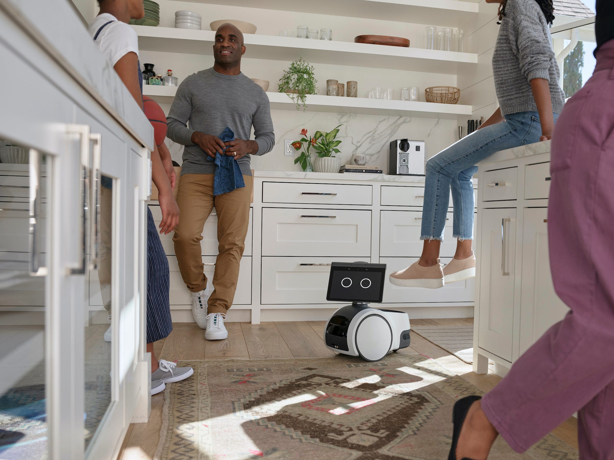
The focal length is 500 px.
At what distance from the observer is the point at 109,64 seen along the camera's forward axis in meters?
0.79

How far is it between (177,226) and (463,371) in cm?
166

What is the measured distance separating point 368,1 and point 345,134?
3.08 ft

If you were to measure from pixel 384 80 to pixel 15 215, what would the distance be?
3.64 metres

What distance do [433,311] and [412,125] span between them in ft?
4.89

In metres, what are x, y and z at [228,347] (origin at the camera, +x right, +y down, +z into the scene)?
(-0.38, 0.57, 2.45)

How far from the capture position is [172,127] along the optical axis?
2834mm

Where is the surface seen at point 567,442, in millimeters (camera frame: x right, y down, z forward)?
(724, 591, 1399)

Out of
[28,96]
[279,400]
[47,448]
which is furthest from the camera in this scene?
[279,400]

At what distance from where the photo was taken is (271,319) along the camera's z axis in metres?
3.13

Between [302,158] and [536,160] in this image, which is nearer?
[536,160]

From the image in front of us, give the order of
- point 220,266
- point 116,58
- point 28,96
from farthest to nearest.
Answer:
1. point 220,266
2. point 116,58
3. point 28,96

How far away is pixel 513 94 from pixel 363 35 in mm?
1924

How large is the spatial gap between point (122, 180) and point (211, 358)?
4.44 feet

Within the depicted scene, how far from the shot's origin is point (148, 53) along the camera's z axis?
353 cm

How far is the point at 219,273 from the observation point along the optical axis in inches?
111

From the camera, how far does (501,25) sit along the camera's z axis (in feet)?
6.36

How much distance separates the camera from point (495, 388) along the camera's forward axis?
0.96 meters

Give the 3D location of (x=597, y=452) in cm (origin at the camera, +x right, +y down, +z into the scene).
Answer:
(52, 39, 89)

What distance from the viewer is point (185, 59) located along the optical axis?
3.57 metres

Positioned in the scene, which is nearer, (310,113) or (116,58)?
(116,58)

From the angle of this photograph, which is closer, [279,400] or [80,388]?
[80,388]

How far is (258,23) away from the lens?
12.0 ft
